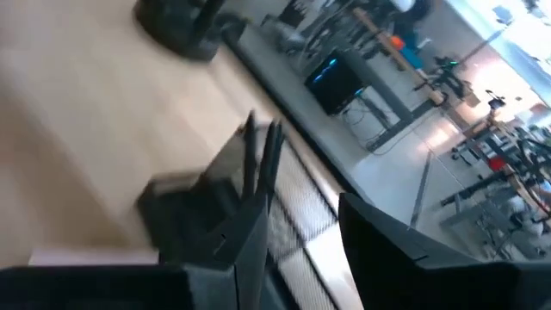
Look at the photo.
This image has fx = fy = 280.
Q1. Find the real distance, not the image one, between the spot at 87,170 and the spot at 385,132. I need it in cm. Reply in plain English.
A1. As the crow flies, the spot at 87,170 to the spot at 385,132 is 310 centimetres.

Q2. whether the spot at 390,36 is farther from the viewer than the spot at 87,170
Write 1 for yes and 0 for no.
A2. 1

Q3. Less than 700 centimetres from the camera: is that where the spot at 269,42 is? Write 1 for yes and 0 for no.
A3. 1

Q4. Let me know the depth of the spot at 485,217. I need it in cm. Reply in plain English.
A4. Seen from the camera, the spot at 485,217 lies at a depth of 304 centimetres.

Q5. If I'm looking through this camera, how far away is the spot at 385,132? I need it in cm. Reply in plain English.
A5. The camera sees the spot at 385,132 at a depth of 302 centimetres.

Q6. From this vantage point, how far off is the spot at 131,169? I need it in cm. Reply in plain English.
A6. The estimated depth of the spot at 131,169 from the camera is 25 centimetres.

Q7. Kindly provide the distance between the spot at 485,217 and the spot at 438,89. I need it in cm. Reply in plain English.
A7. As the crow flies, the spot at 485,217 to the spot at 438,89 is 153 centimetres.

